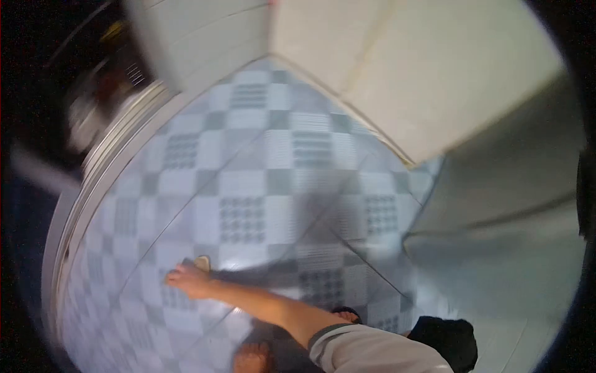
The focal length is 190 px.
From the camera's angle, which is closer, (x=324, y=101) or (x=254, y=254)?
(x=254, y=254)

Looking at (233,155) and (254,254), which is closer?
(254,254)

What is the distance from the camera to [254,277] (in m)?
0.47

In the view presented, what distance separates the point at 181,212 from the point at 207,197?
0.323 ft

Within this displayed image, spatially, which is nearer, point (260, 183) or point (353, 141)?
point (260, 183)

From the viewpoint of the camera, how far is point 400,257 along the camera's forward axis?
1.850ft

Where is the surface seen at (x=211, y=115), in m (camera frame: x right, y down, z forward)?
(-0.311, -0.266, 0.573)

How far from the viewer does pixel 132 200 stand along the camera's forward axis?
44.6cm

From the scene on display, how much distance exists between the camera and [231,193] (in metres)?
0.53

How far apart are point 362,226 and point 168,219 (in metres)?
0.60

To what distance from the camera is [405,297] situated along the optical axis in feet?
1.74

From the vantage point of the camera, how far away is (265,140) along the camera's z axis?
0.58 m

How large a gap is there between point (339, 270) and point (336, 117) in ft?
1.66

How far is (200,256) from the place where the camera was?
1.512 feet

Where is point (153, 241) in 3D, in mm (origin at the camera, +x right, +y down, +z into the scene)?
(-453, 151, 442)

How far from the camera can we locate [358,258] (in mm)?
543

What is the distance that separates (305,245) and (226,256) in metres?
0.22

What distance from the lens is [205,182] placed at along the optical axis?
1.710 feet

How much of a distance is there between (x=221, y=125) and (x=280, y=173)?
0.27 m

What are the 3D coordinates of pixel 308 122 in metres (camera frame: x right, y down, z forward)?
(0.023, -0.235, 0.617)

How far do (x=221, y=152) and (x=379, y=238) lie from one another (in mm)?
569
